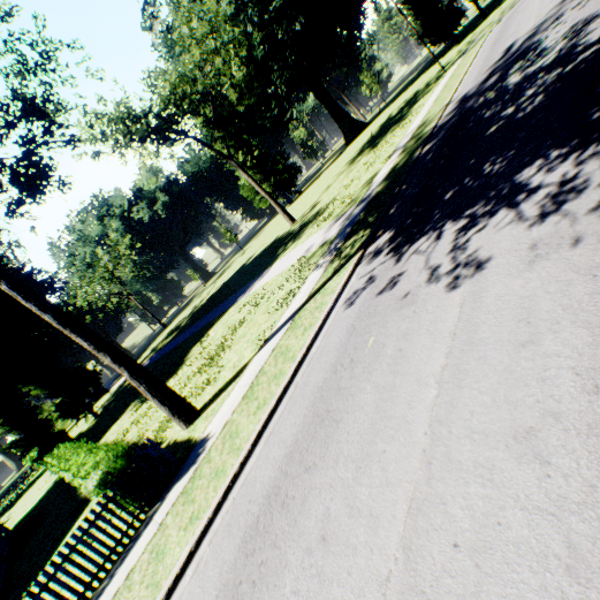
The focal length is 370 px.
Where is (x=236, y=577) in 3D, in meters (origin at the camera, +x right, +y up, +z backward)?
(-0.93, -4.02, -5.42)

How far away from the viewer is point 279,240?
35.4 m

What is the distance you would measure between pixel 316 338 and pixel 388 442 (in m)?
4.94

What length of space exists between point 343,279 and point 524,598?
9075 mm

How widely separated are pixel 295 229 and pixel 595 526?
3000cm

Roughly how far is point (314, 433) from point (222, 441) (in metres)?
3.52

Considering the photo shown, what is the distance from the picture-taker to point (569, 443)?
3.45 m

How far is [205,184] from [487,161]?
70.3m

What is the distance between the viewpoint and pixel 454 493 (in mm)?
3910

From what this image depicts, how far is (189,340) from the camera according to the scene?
30.1 metres

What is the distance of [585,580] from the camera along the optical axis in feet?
8.94

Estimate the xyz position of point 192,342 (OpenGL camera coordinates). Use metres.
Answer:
(-8.07, -3.17, -27.47)

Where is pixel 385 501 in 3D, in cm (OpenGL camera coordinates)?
(100, -239, -447)

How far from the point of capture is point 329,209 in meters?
25.5

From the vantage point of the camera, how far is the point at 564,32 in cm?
1383

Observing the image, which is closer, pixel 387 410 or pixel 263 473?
pixel 387 410

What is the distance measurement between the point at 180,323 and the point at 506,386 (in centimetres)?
5266

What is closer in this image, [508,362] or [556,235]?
[508,362]

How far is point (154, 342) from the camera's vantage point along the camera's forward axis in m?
64.5

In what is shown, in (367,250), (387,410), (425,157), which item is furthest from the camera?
(425,157)

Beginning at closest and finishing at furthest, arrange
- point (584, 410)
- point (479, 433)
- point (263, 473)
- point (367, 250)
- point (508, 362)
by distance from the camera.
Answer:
point (584, 410), point (479, 433), point (508, 362), point (263, 473), point (367, 250)

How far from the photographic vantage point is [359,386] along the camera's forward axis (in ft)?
21.9

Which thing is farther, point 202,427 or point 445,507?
point 202,427
